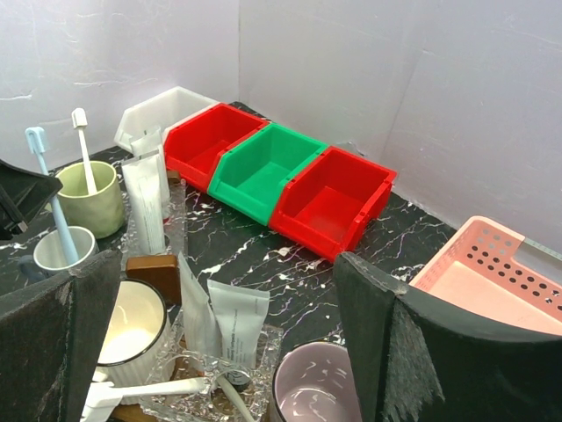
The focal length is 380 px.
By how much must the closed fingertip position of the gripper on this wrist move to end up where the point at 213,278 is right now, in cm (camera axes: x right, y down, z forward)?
(-7.2, 7.5, 37.6)

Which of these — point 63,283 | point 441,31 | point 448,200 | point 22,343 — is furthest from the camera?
point 448,200

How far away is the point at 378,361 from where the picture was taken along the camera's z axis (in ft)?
0.344

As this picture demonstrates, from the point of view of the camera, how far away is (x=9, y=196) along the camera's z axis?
1.113 ft

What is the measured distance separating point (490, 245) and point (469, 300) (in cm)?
8.0

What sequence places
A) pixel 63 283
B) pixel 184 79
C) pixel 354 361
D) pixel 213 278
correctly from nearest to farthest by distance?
pixel 63 283
pixel 354 361
pixel 213 278
pixel 184 79

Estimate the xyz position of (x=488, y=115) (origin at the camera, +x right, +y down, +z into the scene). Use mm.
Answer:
(289, -134, 561)

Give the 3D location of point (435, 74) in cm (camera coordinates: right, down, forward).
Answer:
(22.7, -20.3, 59.0)

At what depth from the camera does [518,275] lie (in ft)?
1.756

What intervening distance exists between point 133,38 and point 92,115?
0.527 ft

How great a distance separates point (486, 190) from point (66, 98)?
2.327ft

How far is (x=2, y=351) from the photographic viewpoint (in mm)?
70

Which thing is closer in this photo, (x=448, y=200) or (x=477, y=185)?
(x=477, y=185)

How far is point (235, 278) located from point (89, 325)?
41.9 cm

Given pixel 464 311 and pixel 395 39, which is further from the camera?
pixel 395 39

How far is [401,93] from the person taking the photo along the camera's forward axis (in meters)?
0.638

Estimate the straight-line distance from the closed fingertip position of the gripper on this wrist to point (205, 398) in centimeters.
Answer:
21.3

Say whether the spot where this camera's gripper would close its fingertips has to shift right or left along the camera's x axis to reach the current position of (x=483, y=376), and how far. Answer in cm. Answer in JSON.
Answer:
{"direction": "right", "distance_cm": 5.3}

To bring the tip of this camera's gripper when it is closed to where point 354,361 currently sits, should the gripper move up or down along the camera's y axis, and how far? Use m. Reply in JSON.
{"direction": "down", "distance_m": 0.030}

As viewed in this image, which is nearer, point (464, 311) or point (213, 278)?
point (464, 311)

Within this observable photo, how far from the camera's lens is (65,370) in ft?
0.319

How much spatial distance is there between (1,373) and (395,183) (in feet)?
2.285

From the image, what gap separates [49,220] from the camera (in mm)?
577

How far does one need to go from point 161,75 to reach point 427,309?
0.773m

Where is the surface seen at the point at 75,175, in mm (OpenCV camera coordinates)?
(-308, -53, 541)

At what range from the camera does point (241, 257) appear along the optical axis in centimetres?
55.6

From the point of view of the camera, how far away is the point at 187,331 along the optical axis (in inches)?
12.82
